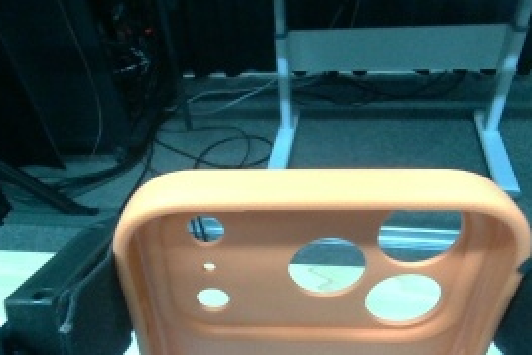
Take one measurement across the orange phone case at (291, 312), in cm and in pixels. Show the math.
Real size ≈ 7.1 cm
Endpoints: (132, 312), (503, 312)
Apparent size = 503 - 132 = 371 px
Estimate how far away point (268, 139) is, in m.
1.704
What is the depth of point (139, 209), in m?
0.073
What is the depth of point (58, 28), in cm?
124.4
